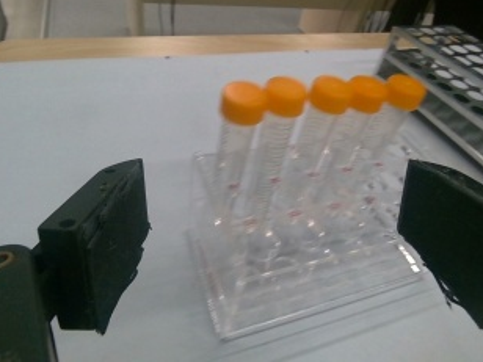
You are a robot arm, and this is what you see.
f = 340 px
Q1. Check whether the orange cap @ x=243, y=96 measures more than 4.2 cm from side to side. Answer yes or no.
A1. no

Q2. How far away from the viewer does the orange cap @ x=243, y=96 sit?
A2. 15.1 cm

